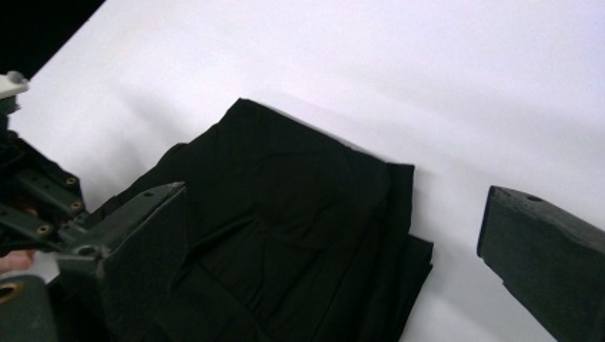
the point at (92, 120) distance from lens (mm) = 351
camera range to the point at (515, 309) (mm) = 135
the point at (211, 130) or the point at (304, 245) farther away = point at (211, 130)
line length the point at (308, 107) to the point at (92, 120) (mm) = 273
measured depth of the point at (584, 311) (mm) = 61
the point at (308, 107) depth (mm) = 231
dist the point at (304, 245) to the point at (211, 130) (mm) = 124
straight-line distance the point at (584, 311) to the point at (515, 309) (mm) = 90
